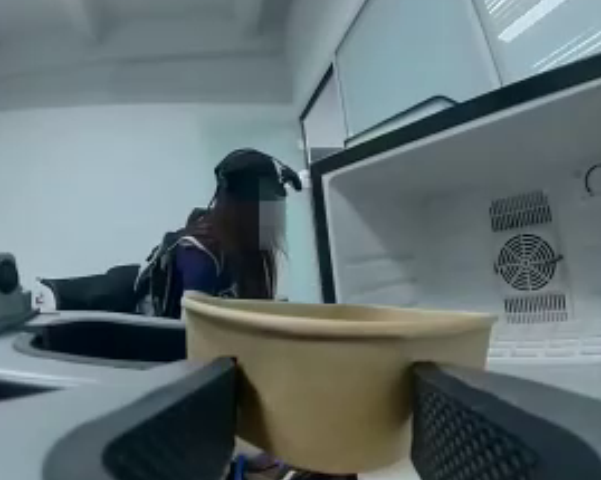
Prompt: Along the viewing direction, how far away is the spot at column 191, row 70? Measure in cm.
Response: Depth: 270.6 cm.

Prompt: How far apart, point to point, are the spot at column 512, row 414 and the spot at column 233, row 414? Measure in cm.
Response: The distance is about 7.8 cm.

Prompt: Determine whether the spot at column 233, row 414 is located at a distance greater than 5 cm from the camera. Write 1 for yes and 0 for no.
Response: 1

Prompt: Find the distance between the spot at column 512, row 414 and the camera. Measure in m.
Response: 0.055 m, roughly.

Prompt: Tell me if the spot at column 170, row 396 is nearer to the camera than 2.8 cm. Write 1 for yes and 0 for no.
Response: 0

